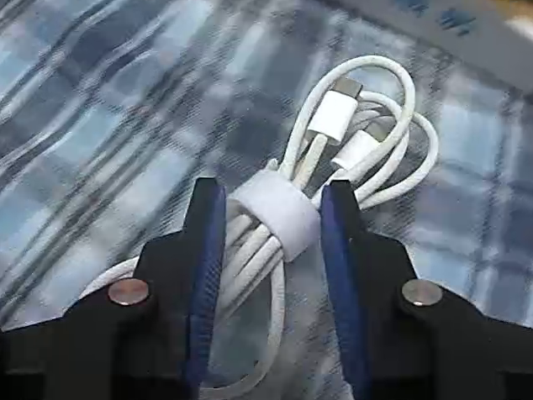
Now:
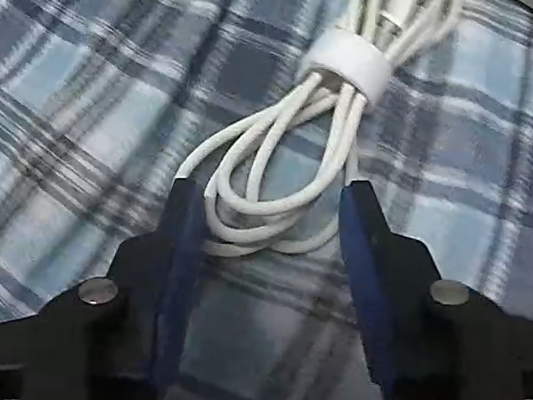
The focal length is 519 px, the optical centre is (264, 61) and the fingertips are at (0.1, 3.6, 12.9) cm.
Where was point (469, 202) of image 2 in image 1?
[446, 254]
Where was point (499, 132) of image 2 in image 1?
[476, 194]
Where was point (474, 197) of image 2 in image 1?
[451, 250]
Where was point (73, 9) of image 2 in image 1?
[109, 84]
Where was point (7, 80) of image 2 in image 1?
[49, 142]
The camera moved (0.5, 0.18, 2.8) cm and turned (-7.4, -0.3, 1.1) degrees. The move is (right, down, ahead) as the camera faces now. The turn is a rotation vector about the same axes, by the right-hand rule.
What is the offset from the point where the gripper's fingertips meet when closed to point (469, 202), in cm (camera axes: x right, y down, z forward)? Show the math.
Match in image 1: (446, 254)
Lens distortion: too large to triangulate
Depth ~ 13.8 cm
Right of the camera ~ 6.0 cm
Down from the camera ~ 4.1 cm
From the fingertips = (right, down, depth) - fingertips = (6.0, 4.1, 13.8) - (0.1, 3.6, 12.9) = (5.9, 0.5, 0.9) cm
Would the fingertips close on that exact spot? no
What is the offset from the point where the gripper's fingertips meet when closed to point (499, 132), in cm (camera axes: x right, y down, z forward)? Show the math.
Match in image 1: (476, 194)
Lens distortion: large, but it mostly cancels out here
Corrected for the turn = (476, 194) rotated by (7.4, 0.3, -1.1) degrees = (476, 121)
Parallax in x = 476 - 499 = -23 px
Pixels from centre = 476 - 264 = 212 px
Depth = (focal length * move right - pixels from centre * move ahead) / parallax = (519 * 0.5 - 212 * 2.8) / (-23) = (259.5 - 593.6) / (-23) = -334.1 / (-23) = 14.5 cm
Right of the camera ~ 7.2 cm
Down from the camera ~ 2.1 cm
From the fingertips = (right, down, depth) - fingertips = (7.2, 2.1, 14.5) - (0.1, 3.6, 12.9) = (7.1, -1.5, 1.6) cm
Would the fingertips close on that exact spot? no
